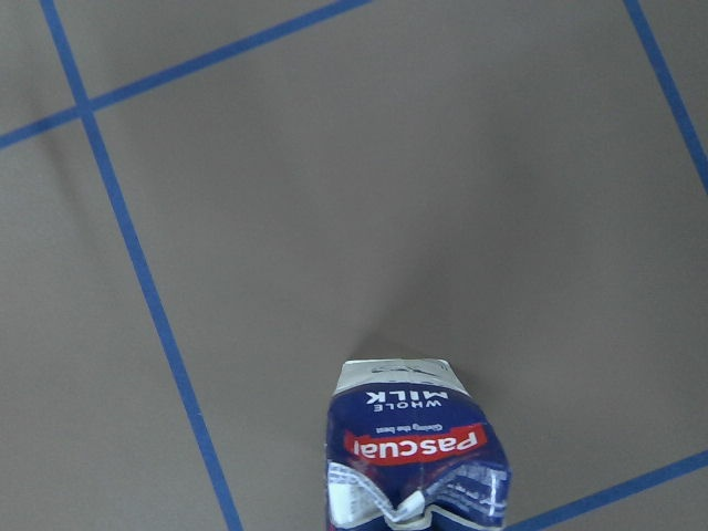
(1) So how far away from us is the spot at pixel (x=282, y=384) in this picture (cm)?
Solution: 36.8 centimetres.
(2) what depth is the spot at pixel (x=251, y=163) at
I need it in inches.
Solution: 14.8 inches.
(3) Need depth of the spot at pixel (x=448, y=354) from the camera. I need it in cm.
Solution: 36.4 centimetres.
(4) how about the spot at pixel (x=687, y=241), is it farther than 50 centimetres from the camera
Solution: No.
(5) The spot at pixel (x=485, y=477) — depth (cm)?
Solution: 17.2 centimetres.
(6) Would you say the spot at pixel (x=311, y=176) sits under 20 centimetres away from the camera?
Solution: No.
